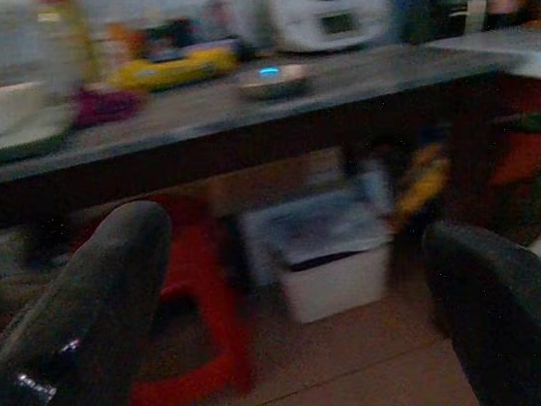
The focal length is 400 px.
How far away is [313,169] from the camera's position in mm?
1089

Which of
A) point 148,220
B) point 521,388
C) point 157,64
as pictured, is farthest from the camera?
point 157,64

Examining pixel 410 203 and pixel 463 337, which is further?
pixel 410 203

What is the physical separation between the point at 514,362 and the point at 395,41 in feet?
3.323

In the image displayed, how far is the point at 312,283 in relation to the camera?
38.44 inches

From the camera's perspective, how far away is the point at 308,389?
0.917 meters

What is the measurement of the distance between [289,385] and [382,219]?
1.607 feet

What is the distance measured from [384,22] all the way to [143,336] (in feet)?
3.253

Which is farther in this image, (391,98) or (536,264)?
(391,98)

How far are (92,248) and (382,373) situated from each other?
98.3 cm

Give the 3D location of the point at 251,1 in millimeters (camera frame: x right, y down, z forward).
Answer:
(-47, -518, 999)

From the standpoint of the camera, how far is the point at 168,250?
102 mm

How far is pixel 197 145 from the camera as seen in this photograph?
0.539 metres

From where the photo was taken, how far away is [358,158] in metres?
1.055

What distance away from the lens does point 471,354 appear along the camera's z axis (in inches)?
3.08

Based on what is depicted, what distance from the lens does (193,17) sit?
3.375 ft

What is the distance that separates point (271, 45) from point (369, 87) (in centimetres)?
50.6

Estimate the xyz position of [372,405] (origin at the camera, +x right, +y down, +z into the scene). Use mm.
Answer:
(230, 452, 860)

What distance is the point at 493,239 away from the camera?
80 mm

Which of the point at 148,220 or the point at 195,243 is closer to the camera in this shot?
the point at 148,220

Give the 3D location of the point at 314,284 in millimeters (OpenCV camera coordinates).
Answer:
(113, 205, 981)

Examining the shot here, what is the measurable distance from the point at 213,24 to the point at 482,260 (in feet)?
3.629

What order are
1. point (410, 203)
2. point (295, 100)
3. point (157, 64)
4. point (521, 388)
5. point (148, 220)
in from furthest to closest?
point (410, 203)
point (157, 64)
point (295, 100)
point (148, 220)
point (521, 388)
